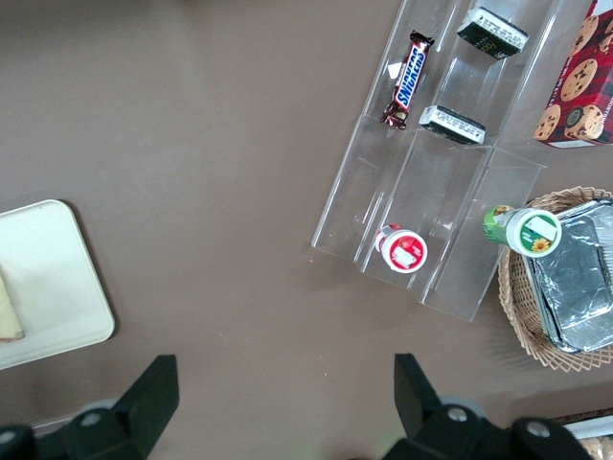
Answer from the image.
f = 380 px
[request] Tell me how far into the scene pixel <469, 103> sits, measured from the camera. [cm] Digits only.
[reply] 58.9
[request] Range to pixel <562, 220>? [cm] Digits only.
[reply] 56.4
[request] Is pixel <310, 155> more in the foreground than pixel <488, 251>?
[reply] Nope
